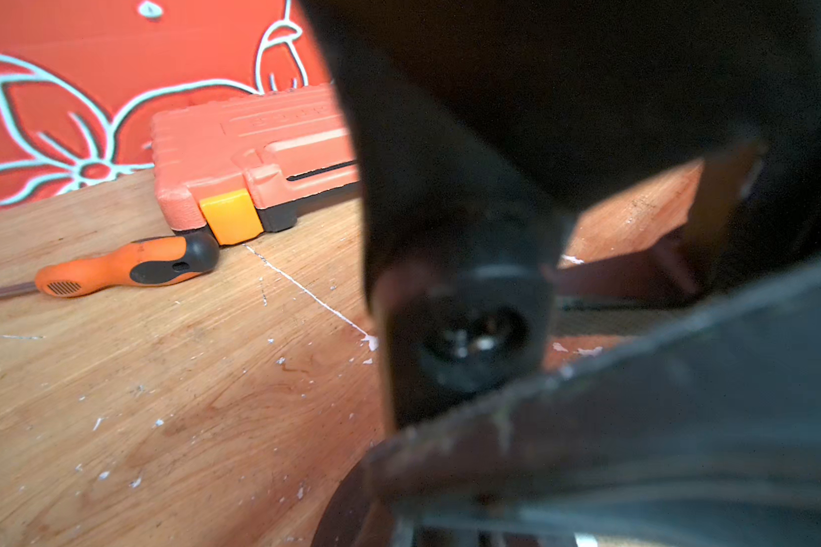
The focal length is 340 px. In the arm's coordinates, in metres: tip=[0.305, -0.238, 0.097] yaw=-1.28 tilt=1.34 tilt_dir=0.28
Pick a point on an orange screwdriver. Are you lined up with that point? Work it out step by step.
Orange screwdriver: at (154, 261)
Where the gripper would land, going straight down: (446, 540)
Error right in the image ~ -0.206 m
Error up in the image ~ 0.143 m
Image right, in the arm's axes = (cos(yaw), sin(yaw)) = (cos(-1.28), sin(-1.28)) = (0.287, -0.958)
Image up, in the arm's axes = (-sin(yaw), cos(yaw)) = (0.958, 0.287)
Move = error right * image right + error up * image up = -0.206 * (0.287, -0.958) + 0.143 * (0.958, 0.287) = (0.078, 0.238) m
Target = tip + move = (0.305, -0.238) + (0.078, 0.238) = (0.383, 0.000) m
Length of the move = sqrt(0.078**2 + 0.238**2) = 0.250 m
Lined up (within 0.02 m)? 0.250 >= 0.02, so no
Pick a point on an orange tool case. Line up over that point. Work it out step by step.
Orange tool case: at (253, 158)
Where the gripper would land, going straight down: (446, 540)
Error right in the image ~ -0.161 m
Error up in the image ~ 0.232 m
Image right, in the arm's axes = (cos(yaw), sin(yaw)) = (cos(-1.28), sin(-1.28)) = (0.287, -0.958)
Image up, in the arm's axes = (-sin(yaw), cos(yaw)) = (0.958, 0.287)
Move = error right * image right + error up * image up = -0.161 * (0.287, -0.958) + 0.232 * (0.958, 0.287) = (0.176, 0.221) m
Target = tip + move = (0.305, -0.238) + (0.176, 0.221) = (0.481, -0.017) m
Length of the move = sqrt(0.176**2 + 0.221**2) = 0.283 m
Already lined up (within 0.02 m)? 0.283 >= 0.02, so no
